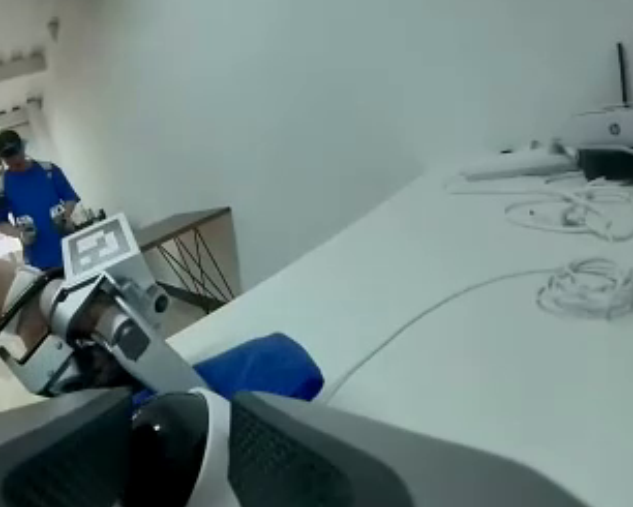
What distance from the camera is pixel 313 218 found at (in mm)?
1217

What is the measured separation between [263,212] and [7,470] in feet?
4.413

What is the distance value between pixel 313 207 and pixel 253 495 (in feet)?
3.711

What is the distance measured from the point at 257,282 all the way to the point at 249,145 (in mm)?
686

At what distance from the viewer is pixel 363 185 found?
1046 millimetres

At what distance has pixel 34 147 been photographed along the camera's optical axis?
3067 millimetres

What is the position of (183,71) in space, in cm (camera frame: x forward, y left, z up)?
(123.4, 55.9, 86.2)

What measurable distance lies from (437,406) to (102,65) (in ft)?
8.008

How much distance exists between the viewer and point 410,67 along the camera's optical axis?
0.800 metres

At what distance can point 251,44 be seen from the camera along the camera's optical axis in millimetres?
1002

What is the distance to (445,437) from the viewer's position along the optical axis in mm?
195

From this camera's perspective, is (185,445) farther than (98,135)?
No

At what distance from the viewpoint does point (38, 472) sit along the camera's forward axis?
0.044 meters

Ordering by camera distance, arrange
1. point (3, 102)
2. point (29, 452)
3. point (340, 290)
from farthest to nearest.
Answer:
point (3, 102) → point (340, 290) → point (29, 452)

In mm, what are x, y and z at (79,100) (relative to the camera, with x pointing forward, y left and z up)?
(1977, 1926, 1374)

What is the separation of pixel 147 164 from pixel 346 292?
1831 mm

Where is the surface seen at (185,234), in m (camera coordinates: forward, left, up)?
(1.680, 0.738, 0.107)

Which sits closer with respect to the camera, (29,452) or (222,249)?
(29,452)

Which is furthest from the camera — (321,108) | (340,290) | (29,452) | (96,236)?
(321,108)

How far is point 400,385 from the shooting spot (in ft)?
0.807

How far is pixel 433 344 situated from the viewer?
28.2cm

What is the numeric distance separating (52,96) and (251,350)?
3.969 meters

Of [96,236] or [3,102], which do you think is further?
[3,102]
